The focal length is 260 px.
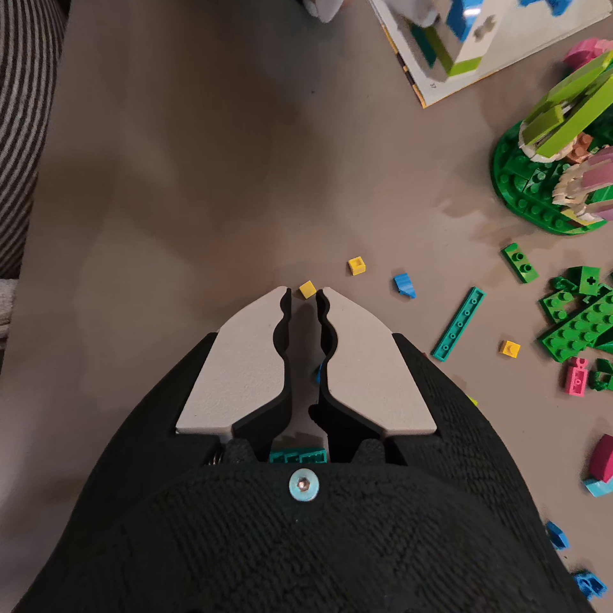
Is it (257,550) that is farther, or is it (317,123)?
(317,123)

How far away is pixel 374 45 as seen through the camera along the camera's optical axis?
157mm

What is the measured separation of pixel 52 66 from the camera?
0.531 feet

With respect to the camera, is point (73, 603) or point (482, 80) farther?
point (482, 80)

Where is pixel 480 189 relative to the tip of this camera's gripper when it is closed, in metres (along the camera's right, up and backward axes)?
(0.106, 0.063, -0.011)

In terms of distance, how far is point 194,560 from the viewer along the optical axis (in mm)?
41

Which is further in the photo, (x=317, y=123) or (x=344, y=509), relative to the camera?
(x=317, y=123)

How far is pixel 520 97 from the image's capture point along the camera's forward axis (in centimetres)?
15.6

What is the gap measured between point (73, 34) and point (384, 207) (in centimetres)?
21.9

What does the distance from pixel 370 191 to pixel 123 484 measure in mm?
168

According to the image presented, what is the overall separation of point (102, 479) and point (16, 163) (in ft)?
0.651

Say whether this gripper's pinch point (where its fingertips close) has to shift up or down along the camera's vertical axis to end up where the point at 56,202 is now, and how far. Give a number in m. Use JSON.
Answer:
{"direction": "up", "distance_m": 0.056}

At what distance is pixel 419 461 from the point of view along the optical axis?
57 millimetres

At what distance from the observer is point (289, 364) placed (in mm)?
154

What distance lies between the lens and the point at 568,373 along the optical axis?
0.151 metres

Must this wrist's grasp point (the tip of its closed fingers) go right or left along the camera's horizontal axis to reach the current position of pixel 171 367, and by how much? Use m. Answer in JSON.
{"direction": "left", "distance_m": 0.082}

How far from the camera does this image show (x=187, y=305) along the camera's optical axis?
0.514ft

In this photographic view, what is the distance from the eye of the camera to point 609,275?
0.505 feet

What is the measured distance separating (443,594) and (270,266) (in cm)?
14.3

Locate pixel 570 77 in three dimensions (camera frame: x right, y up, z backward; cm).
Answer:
(11.7, 10.1, -11.4)

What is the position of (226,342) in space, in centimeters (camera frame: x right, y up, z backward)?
(-2.8, -1.3, -9.0)

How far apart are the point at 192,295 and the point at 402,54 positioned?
0.639 feet

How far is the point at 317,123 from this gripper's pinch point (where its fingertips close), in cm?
10.5

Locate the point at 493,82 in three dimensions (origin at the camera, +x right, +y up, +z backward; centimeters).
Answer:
(11.4, 13.6, -15.6)

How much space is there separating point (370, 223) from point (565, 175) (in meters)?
0.104
